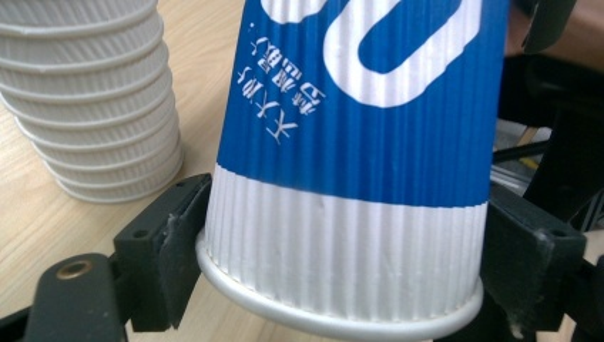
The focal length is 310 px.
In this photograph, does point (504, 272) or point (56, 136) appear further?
point (56, 136)

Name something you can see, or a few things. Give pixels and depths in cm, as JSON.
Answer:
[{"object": "cup", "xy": [356, 143], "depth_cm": 5.4}]

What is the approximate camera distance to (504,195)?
0.075 m

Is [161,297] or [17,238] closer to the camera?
[161,297]

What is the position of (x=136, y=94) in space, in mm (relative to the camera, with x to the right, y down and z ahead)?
(-79, -36, 148)

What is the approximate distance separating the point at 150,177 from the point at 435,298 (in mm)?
174

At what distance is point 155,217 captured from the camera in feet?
0.233

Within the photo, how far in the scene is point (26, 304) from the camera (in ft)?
0.461

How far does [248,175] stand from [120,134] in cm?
12.4

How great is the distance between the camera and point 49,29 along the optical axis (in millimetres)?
111

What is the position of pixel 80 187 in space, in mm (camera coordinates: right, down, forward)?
(-124, 10, 172)

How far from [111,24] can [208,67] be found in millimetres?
186

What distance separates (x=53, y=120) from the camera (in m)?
0.137

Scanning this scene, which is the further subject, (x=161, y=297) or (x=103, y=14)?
(x=103, y=14)

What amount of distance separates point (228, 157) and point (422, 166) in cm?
3.8

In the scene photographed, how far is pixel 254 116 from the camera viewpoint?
0.194 ft

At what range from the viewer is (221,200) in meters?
0.067

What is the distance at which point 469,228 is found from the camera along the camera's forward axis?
60 mm
